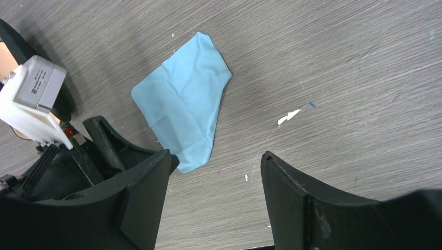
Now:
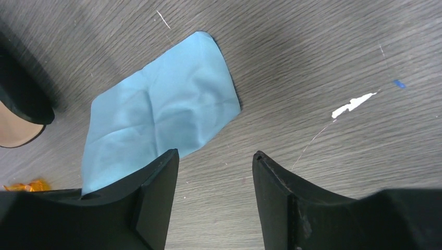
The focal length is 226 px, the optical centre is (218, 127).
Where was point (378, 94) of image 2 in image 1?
[302, 110]
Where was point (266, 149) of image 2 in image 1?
[236, 146]
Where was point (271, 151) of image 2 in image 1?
[240, 148]
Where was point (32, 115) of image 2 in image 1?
[59, 112]
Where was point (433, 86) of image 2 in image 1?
[328, 107]
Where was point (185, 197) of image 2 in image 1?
[171, 190]
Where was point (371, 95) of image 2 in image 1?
[298, 110]
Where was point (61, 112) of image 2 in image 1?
[76, 116]
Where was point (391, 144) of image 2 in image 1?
[311, 141]
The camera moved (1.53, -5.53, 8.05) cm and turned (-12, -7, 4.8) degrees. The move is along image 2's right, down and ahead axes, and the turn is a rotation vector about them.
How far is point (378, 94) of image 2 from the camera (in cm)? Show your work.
Match in image 1: (302, 110)
Lens distortion: small
Corrected for the turn = (302, 110) rotated by (12, 7, -4.8) degrees = (336, 49)
Shift in y = 49 - 94 = -45 px
Pixels from centre = 49 - 127 = -78 px
Depth = (focal length · move down - pixels from centre · move ahead) / shift = (226 · (-5.53) - (-78) · 8.05) / (-45) = (-1249.78 - (-627.9)) / (-45) = -621.88 / (-45) = 13.8 cm
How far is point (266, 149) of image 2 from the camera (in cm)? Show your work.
Match in image 1: (236, 146)
Lens distortion: small
Corrected for the turn = (236, 146) rotated by (12, 7, -4.8) degrees = (264, 96)
Shift in y = 96 - 149 = -53 px
Pixels from centre = 96 - 127 = -31 px
Depth = (focal length · move down - pixels from centre · move ahead) / shift = (226 · (-5.53) - (-31) · 8.05) / (-53) = (-1249.78 - (-249.55)) / (-53) = -1000.23 / (-53) = 18.9 cm
